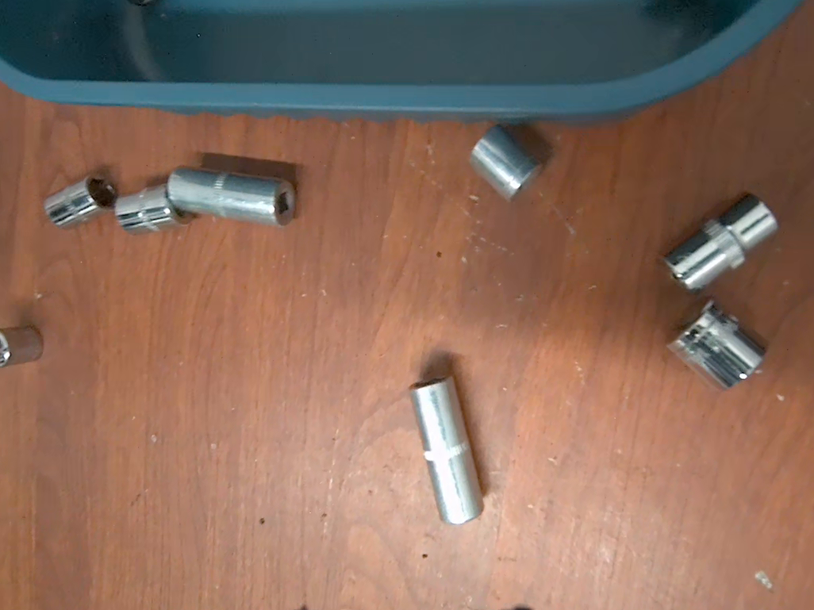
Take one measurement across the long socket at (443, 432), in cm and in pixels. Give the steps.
Real span ≈ 4.9 cm
Opposite edges: (430, 382), (466, 523)
Span in pixels = √((466 - 430)² + (523 - 382)²) = 146 px
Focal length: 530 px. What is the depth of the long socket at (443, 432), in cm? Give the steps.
Depth = focal length × real span / span in pixels = 530 × 4.9 / 146 = 17.8 cm
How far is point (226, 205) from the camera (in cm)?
20.1
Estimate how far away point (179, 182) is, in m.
0.204
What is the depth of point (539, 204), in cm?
18.2
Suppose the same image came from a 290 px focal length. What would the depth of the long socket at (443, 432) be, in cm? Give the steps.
Depth = focal length × real span / span in pixels = 290 × 4.9 / 146 = 9.7 cm
